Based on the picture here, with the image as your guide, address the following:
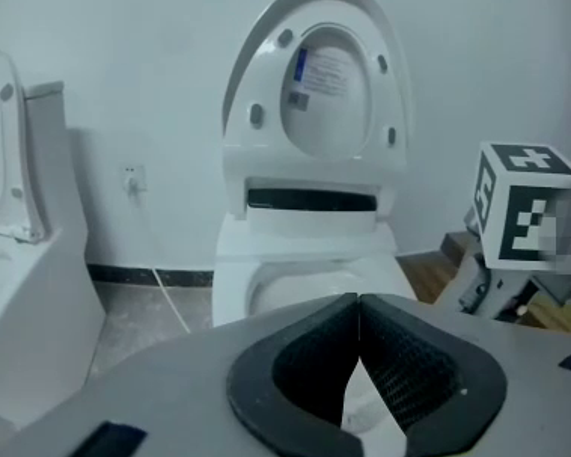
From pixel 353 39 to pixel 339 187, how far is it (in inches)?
14.04

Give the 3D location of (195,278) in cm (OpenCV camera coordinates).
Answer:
(-34.8, 19.4, 90.6)

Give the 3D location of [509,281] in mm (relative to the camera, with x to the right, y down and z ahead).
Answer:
(160, 49, 118)

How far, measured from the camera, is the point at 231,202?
19.05 inches

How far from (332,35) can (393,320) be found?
0.576 meters

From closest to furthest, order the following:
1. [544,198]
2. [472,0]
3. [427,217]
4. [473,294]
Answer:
1. [544,198]
2. [473,294]
3. [472,0]
4. [427,217]

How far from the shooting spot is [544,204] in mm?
79

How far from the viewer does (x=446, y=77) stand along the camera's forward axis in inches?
20.66

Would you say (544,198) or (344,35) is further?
(344,35)

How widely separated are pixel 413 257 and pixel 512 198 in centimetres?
106.6

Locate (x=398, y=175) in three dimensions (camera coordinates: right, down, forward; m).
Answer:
(0.260, -0.119, 0.473)

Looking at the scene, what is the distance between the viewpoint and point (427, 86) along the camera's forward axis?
54.6 centimetres

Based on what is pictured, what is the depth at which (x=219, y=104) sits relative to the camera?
561 millimetres

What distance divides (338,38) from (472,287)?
1.843 ft

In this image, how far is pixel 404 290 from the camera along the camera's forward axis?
1.489 feet

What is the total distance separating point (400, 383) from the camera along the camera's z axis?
3.13 inches

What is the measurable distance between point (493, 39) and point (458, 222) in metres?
0.895

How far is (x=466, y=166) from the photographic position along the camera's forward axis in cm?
75.6

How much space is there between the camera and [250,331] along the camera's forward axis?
0.087 meters

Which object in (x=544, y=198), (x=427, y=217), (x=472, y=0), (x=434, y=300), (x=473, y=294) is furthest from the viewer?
(x=427, y=217)

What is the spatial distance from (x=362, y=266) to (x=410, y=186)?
18.03 inches

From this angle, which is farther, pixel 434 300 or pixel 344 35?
pixel 434 300
